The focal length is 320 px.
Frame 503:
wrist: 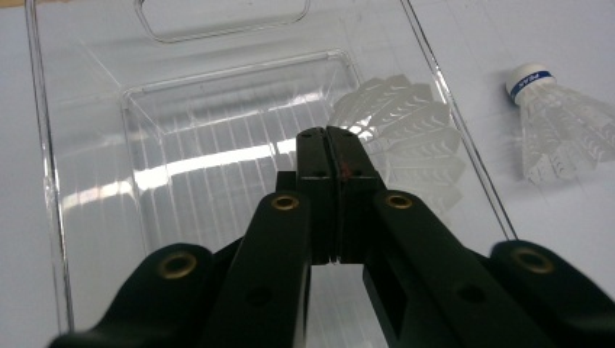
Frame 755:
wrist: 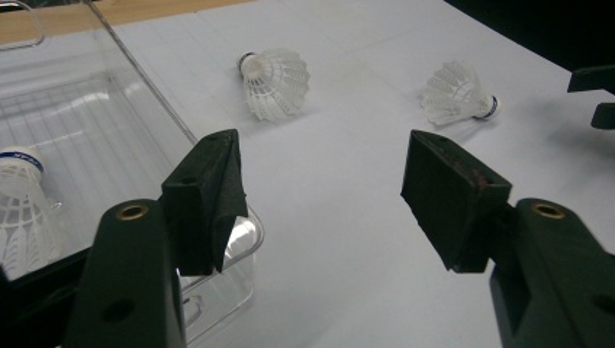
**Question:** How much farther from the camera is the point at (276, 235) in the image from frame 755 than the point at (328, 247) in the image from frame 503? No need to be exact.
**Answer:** 12 centimeters.

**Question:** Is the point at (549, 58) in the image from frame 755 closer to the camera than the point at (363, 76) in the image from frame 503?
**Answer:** Nope.

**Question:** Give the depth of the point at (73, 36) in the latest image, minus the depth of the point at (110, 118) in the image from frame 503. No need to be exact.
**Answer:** 12 centimeters.

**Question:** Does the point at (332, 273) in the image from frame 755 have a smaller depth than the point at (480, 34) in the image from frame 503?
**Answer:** Yep.

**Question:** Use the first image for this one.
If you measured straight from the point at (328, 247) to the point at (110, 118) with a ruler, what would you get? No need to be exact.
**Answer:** Roughly 17 centimeters.

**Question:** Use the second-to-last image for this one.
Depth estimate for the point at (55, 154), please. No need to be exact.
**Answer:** Roughly 18 centimeters.

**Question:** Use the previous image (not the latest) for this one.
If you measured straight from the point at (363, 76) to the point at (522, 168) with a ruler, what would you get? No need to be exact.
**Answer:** Roughly 13 centimeters.

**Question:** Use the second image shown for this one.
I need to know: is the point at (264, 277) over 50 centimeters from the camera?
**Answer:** Nope.

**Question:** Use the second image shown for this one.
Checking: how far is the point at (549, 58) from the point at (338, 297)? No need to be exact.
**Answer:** Roughly 56 centimeters.

